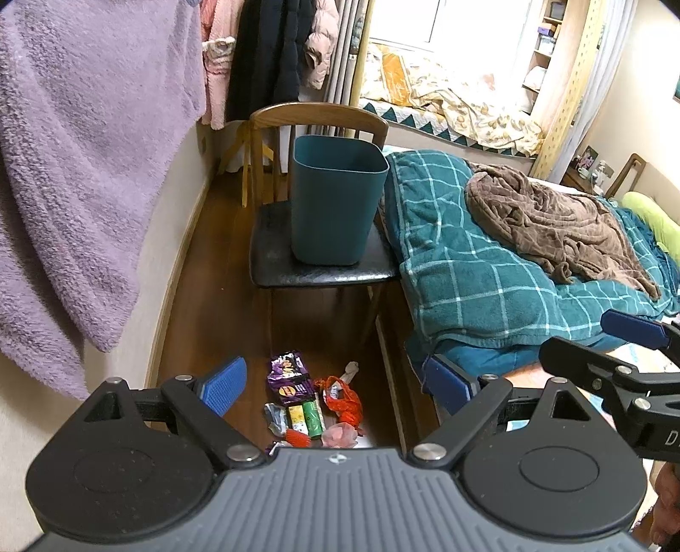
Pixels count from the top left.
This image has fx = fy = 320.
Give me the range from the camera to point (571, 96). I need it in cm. Roughly 148.1 centimeters.
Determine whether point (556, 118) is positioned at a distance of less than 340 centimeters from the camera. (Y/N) Y.
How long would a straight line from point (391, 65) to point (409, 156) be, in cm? Roughly 122.5 centimeters.
